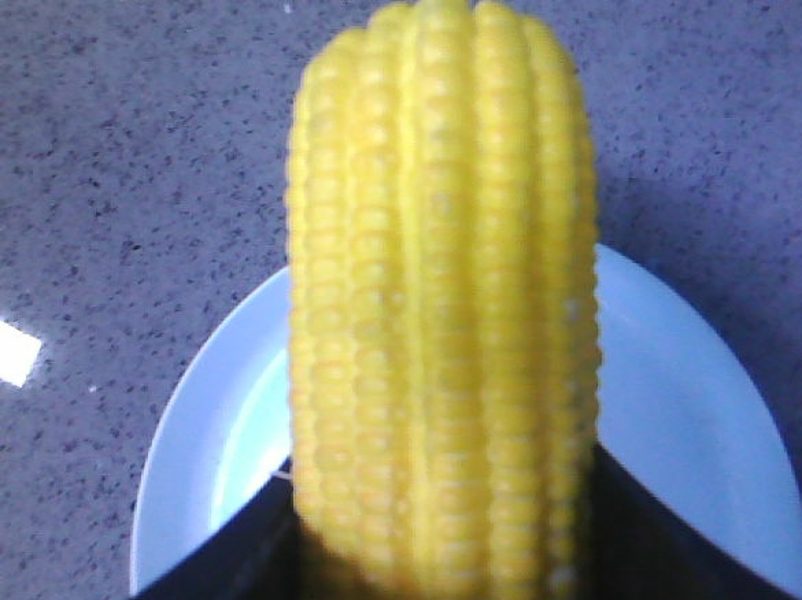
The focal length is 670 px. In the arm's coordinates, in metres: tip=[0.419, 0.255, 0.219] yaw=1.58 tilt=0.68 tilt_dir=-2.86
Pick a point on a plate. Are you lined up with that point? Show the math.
Plate: pixel (683, 421)
Spot straight below the gripper: (451, 497)
Offset right in the image ~ 0.049 m
Offset up in the image ~ 0.022 m
Image right, in the arm's axes = (cos(yaw), sin(yaw)) = (cos(1.58), sin(1.58)) = (-0.009, 1.000)
Image up, in the arm's axes = (-sin(yaw), cos(yaw)) = (-1.000, -0.009)
Move = offset right * image right + offset up * image up = 0.049 * (-0.009, 1.000) + 0.022 * (-1.000, -0.009) = (-0.022, 0.049) m
Target = tip + move = (0.419, 0.255) + (-0.022, 0.049) = (0.397, 0.304) m
Length of the move = sqrt((-0.022)**2 + 0.049**2) = 0.054 m
Lined up (within 0.02 m)? 0.054 >= 0.02, so no
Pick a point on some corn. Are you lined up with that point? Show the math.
Corn: pixel (440, 199)
Spot straight below the gripper: (451, 497)
Offset right in the image ~ 0.008 m
Offset up in the image ~ 0.035 m
Image right, in the arm's axes = (cos(yaw), sin(yaw)) = (cos(1.58), sin(1.58)) = (-0.009, 1.000)
Image up, in the arm's axes = (-sin(yaw), cos(yaw)) = (-1.000, -0.009)
Move = offset right * image right + offset up * image up = 0.008 * (-0.009, 1.000) + 0.035 * (-1.000, -0.009) = (-0.035, 0.008) m
Target = tip + move = (0.419, 0.255) + (-0.035, 0.008) = (0.384, 0.263) m
Length of the move = sqrt((-0.035)**2 + 0.008**2) = 0.036 m
Lined up (within 0.02 m)? 0.036 >= 0.02, so no
